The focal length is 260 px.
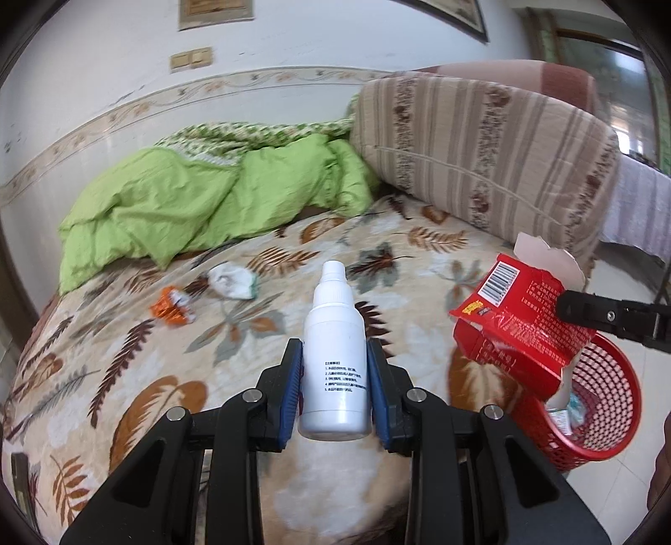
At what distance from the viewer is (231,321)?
0.376 meters

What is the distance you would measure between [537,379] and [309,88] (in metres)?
1.224

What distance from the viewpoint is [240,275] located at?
0.427 meters

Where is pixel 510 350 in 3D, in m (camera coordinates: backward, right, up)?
(-0.099, 0.084, -0.034)

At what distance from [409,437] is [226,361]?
298 mm

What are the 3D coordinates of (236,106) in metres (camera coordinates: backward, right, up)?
(-0.799, -0.388, 0.684)

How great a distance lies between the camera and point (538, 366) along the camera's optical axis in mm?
87

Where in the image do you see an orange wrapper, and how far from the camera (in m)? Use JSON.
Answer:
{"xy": [172, 308], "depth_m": 0.360}

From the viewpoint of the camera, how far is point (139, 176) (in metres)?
0.514

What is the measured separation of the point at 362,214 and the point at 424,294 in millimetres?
393

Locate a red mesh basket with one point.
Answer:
[604, 403]

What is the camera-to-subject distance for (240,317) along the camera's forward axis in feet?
1.262

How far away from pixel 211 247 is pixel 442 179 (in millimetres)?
636

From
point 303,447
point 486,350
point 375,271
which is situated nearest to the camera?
point 486,350

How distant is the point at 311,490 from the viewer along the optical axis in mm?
165

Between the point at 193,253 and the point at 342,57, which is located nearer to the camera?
the point at 193,253

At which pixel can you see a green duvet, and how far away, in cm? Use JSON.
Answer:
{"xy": [201, 206], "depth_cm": 59.8}

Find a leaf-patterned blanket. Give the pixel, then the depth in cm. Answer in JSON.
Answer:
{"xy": [126, 377], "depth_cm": 26.5}

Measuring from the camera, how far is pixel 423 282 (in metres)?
0.402

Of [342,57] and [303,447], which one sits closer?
[303,447]

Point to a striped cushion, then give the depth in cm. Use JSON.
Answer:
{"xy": [482, 159], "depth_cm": 45.6}

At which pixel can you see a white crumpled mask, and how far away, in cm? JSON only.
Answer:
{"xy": [233, 281], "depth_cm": 42.1}

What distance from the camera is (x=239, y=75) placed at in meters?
0.740
